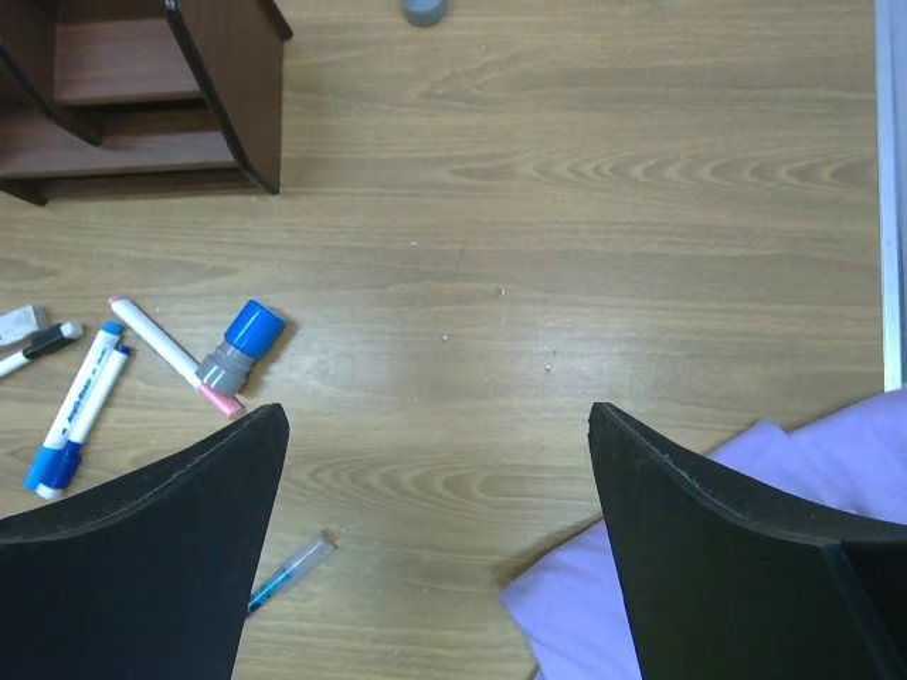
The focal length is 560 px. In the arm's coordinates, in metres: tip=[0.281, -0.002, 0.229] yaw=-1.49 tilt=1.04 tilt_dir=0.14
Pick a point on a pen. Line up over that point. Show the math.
Pen: at (61, 471)
Where the gripper would land: (477, 428)
Gap right in the picture ≈ -0.279 m
Gap up in the picture ≈ -0.027 m
Picture right, in the arm's axes = (cos(yaw), sin(yaw)) = (cos(-1.49), sin(-1.49)) = (0.081, -0.997)
Picture up, in the arm's axes = (-sin(yaw), cos(yaw)) = (0.997, 0.081)
Move = gap right × picture right + gap up × picture up = -0.279 × (0.081, -0.997) + (-0.027) × (0.997, 0.081) = (-0.050, 0.276) m
New position = tip + move = (0.281, -0.002) + (-0.050, 0.276) = (0.231, 0.274) m
Distance to move = √((-0.050)² + 0.276²) = 0.280 m
Lined up before the move (within 0.02 m)? 0.280 ≥ 0.02, so no
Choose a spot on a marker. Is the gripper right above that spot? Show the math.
Marker: at (108, 336)
Where the gripper would land: (477, 428)
Gap right in the picture ≈ -0.254 m
Gap up in the picture ≈ 0.064 m
Picture right, in the arm's axes = (cos(yaw), sin(yaw)) = (cos(-1.49), sin(-1.49)) = (0.081, -0.997)
Picture up, in the arm's axes = (-sin(yaw), cos(yaw)) = (0.997, 0.081)
Move = gap right × picture right + gap up × picture up = -0.254 × (0.081, -0.997) + 0.064 × (0.997, 0.081) = (0.043, 0.258) m
New position = tip + move = (0.281, -0.002) + (0.043, 0.258) = (0.324, 0.256) m
Distance to move = √(0.043² + 0.258²) = 0.262 m
Lined up (within 0.02 m)? 0.262 ≥ 0.02, so no
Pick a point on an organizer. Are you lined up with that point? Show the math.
Organizer: at (131, 95)
Where the gripper would land: (477, 428)
Gap right in the picture ≈ -0.193 m
Gap up in the picture ≈ 0.189 m
Picture right, in the arm's axes = (cos(yaw), sin(yaw)) = (cos(-1.49), sin(-1.49)) = (0.081, -0.997)
Picture up, in the arm's axes = (-sin(yaw), cos(yaw)) = (0.997, 0.081)
Move = gap right × picture right + gap up × picture up = -0.193 × (0.081, -0.997) + 0.189 × (0.997, 0.081) = (0.173, 0.208) m
New position = tip + move = (0.281, -0.002) + (0.173, 0.208) = (0.454, 0.206) m
Distance to move = √(0.173² + 0.208²) = 0.271 m
Lined up (within 0.02 m)? 0.271 ≥ 0.02, so no
